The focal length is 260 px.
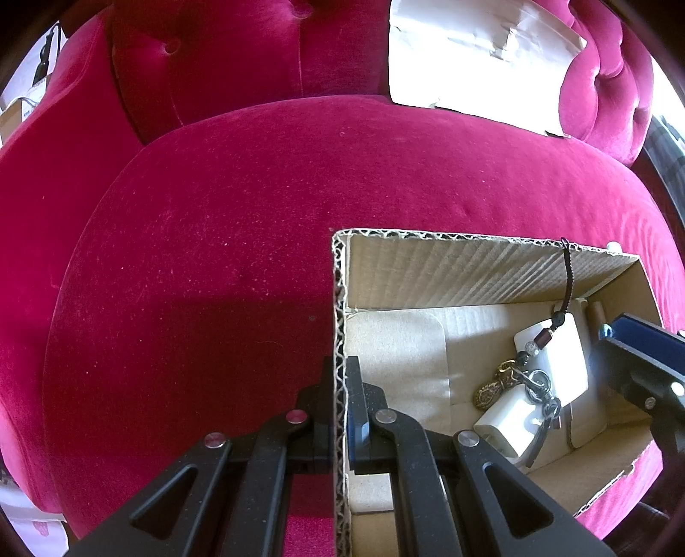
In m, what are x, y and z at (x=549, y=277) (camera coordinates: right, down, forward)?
(0.116, -0.010, 0.109)

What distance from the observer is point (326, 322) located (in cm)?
14.4

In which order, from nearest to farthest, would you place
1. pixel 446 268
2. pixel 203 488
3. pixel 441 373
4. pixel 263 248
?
pixel 203 488 < pixel 446 268 < pixel 441 373 < pixel 263 248

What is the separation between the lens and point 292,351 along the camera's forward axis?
0.138m

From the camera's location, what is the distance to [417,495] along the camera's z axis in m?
0.047

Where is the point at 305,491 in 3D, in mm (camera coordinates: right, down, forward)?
(-16, 99, 106)

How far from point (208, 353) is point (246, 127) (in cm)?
24.4

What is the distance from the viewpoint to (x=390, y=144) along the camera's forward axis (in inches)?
8.27

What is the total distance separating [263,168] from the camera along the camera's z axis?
202mm

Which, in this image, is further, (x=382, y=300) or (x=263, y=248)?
(x=263, y=248)

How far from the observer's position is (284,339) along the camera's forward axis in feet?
0.460

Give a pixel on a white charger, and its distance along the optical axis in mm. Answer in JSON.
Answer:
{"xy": [509, 421], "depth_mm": 95}

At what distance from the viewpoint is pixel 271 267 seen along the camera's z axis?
0.159 m

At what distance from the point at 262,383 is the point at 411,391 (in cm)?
7.8

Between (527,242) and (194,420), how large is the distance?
7.30 inches

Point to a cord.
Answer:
(569,277)

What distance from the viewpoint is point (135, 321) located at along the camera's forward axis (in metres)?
0.145

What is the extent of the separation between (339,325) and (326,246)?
9.9 cm

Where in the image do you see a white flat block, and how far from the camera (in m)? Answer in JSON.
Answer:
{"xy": [556, 360], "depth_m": 0.102}

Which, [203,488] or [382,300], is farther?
[382,300]
